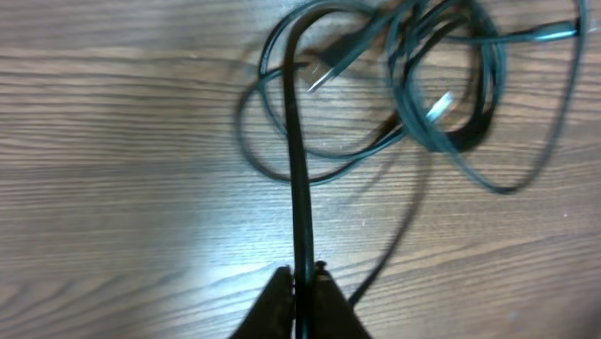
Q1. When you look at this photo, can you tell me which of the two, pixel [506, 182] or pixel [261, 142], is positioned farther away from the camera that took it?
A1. Pixel [506, 182] is more distant.

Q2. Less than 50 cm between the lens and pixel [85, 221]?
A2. yep

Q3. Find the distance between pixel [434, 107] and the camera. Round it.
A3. Its depth is about 24 cm.

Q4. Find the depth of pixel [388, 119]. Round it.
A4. 24 cm or so.

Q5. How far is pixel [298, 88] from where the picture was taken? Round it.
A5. 22 cm, roughly.

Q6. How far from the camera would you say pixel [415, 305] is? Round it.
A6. 31 cm or so.

